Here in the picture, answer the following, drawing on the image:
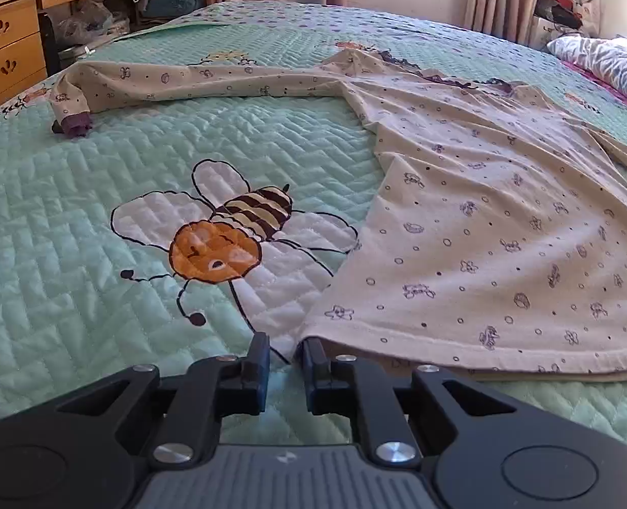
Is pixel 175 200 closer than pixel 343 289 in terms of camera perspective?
No

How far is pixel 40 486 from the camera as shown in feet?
0.131

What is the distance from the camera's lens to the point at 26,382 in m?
0.144

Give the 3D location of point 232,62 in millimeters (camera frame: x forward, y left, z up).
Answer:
(539, 124, 307)

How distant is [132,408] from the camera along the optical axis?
0.069 m

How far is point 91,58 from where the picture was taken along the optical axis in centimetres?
59.2

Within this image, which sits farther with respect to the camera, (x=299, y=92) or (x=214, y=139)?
(x=299, y=92)

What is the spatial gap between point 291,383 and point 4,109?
588mm

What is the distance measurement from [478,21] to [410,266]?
2.626m

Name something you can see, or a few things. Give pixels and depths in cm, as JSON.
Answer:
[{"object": "green bed", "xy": [27, 257], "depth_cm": 20.1}]

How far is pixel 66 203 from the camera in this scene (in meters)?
0.250

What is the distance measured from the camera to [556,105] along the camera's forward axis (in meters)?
0.582

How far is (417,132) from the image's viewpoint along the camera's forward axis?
0.389m

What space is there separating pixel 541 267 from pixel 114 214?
30.7cm

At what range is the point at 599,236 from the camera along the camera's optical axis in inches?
10.63

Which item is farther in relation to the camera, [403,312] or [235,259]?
[235,259]

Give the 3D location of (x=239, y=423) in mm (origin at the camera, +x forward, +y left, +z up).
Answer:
(150, 31, -73)

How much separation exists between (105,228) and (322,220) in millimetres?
152
